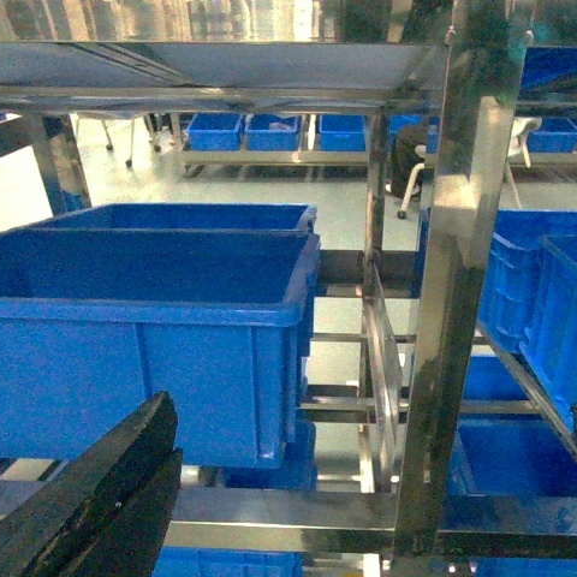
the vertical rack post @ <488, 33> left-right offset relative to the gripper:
6.3 centimeters to the right
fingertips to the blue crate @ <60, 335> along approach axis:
27.3 centimeters
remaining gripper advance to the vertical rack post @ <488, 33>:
18.2 centimeters
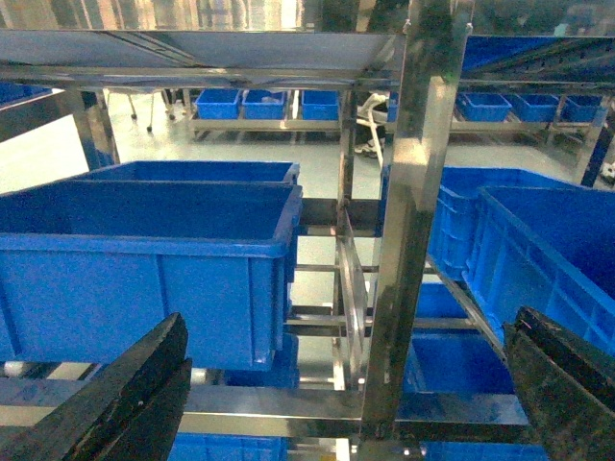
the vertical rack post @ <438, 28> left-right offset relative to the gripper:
6.5 centimeters to the right
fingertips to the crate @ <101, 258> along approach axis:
27.7 centimeters
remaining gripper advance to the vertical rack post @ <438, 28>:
18.5 centimeters
